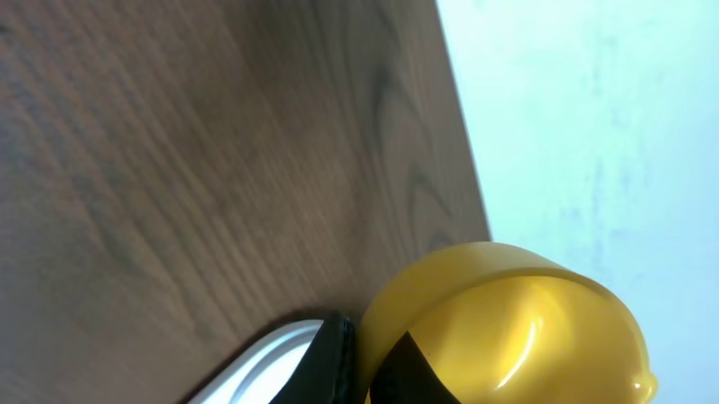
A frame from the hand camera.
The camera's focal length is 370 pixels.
Please tell me the depth of the surface at (x=56, y=340) as seen from the camera. Tell me briefly.
The surface at (x=56, y=340) lies at roughly 211 mm from the camera.
In this picture, how far from the camera is the surface at (x=191, y=88)? Tell me briefly.
The surface at (x=191, y=88) is at a depth of 229 mm.
The surface at (x=488, y=322) — depth? Tell me briefly.
The distance from the camera to the surface at (x=488, y=322) is 98 mm.
camera to the surface at (x=449, y=226) distance pls
Tell me briefly.
The surface at (x=449, y=226) sits 460 mm from the camera.
Depth estimate for the surface at (x=244, y=319), please. Tell me briefly.
The estimated depth of the surface at (x=244, y=319) from the camera is 292 mm.
